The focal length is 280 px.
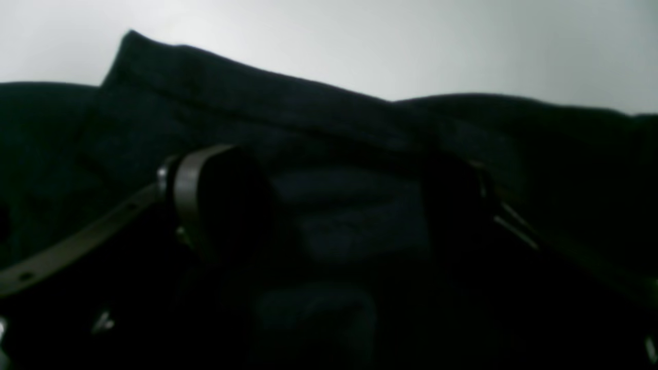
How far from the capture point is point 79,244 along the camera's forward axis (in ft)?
0.176
